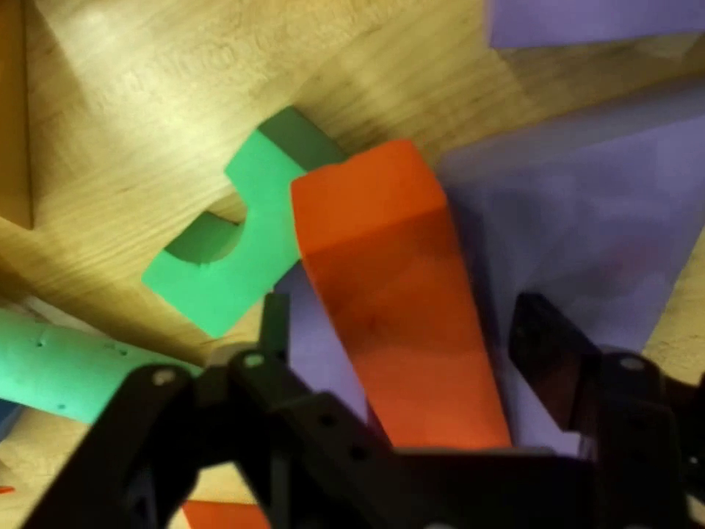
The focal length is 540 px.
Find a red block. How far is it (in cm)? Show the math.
Pixel: (391, 249)
Endpoints: (333, 327), (470, 288)
Apparent span = √((470 − 333)² + (327 − 288)²) = 142 px
Actual span ≈ 3.6 cm
Distance from the camera = focal length × actual span / apparent span = 540 × 3.6 / 142 = 13.7 cm
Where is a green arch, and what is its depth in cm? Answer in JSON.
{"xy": [247, 234], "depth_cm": 16.9}
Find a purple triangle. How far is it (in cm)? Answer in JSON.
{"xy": [585, 213], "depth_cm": 13.9}
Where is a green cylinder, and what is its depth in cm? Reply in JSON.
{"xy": [12, 353], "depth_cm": 22.4}
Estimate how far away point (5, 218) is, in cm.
22.2
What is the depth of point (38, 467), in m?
0.336
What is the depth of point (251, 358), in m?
0.121
